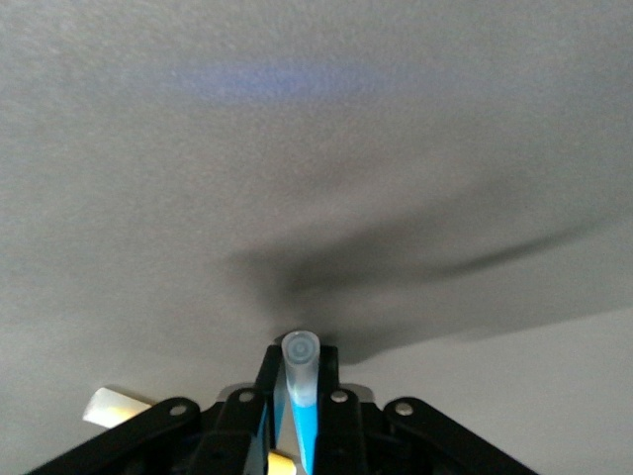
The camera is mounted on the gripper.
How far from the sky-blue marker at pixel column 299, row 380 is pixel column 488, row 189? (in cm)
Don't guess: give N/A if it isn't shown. 10 centimeters.
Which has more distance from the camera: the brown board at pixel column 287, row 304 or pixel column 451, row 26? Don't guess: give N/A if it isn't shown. N/A
